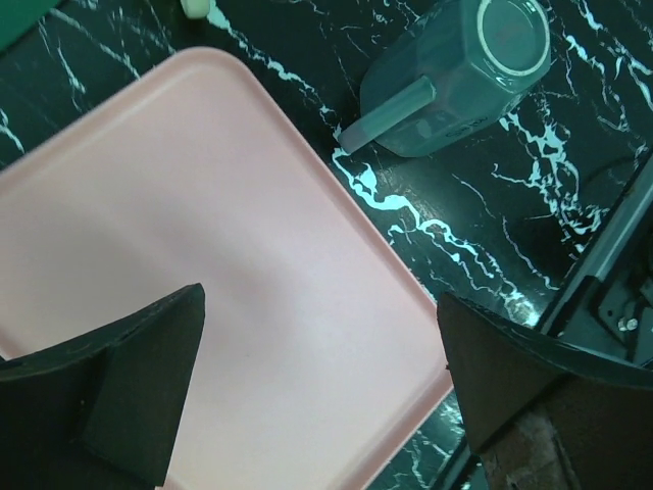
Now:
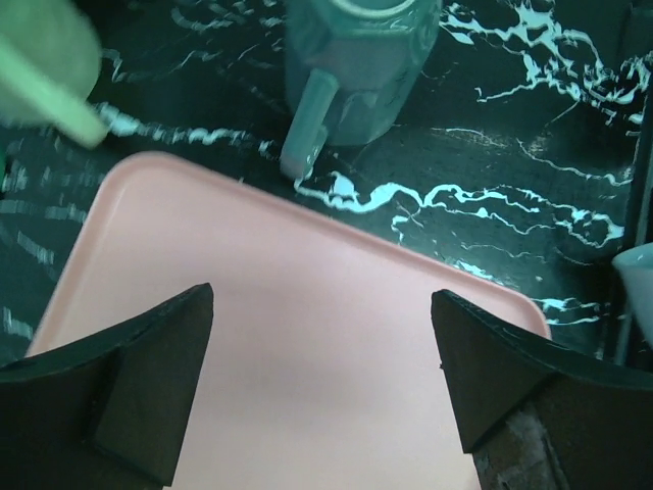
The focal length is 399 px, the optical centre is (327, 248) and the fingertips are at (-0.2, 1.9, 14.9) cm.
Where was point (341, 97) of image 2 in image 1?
[423, 110]
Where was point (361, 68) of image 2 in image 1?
[461, 97]
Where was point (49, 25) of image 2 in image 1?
out of view
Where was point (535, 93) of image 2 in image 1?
[529, 191]
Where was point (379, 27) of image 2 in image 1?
[496, 76]
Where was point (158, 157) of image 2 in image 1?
[239, 63]
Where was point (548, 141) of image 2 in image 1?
[521, 230]
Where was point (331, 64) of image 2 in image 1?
[441, 80]
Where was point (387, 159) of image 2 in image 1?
[409, 177]
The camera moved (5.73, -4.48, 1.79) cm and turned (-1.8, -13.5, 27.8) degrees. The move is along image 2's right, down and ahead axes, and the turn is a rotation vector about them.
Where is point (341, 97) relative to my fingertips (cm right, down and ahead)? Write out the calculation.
Match in image 1: (423, 110)
Lens distortion: small
With the camera's turn undone = (423, 110) rotated by (1.8, 13.5, -27.8) degrees = (440, 32)
Parallax in x = 440 - 341 = 99 px
Pixels from centre = 440 - 327 = 113 px
Depth = (focal length · move right - pixels from centre · move ahead) / parallax = (399 · 5.73 - 113 · 1.79) / 99 = (2286.27 - 202.27) / 99 = 2084 / 99 = 21.1 cm
Right of the camera = (x - centre x) · depth / focal length = (341 - 327) · 21.1 / 399 = 0.7 cm
Down from the camera = (y - centre y) · depth / focal length = (97 - 248) · 21.1 / 399 = -8.0 cm
From the fingertips = (right, down, depth) - fingertips = (0.7, -8.0, 21.1) - (-0.2, 1.9, 14.9) = (0.9, -9.9, 6.2) cm
Is that point where the fingertips would close? no
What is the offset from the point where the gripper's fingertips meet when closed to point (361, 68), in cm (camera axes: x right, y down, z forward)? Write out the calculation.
Match in image 1: (461, 97)
Lens distortion: small
With the camera's turn undone = (461, 97) rotated by (1.8, 13.5, -27.8) degrees = (472, -5)
Parallax in x = 472 - 361 = 111 px
Pixels from centre = 472 - 327 = 145 px
Depth = (focal length · move right - pixels from centre · move ahead) / parallax = (399 · 5.73 - 145 · 1.79) / 111 = (2286.27 - 259.55) / 111 = 2026.72 / 111 = 18.3 cm
Right of the camera = (x - centre x) · depth / focal length = (361 - 327) · 18.3 / 399 = 1.6 cm
Down from the camera = (y - centre y) · depth / focal length = (68 - 248) · 18.3 / 399 = -8.3 cm
From the fingertips = (right, down, depth) - fingertips = (1.6, -8.3, 18.3) - (-0.2, 1.9, 14.9) = (1.8, -10.2, 3.4) cm
Is that point where the fingertips would close? no
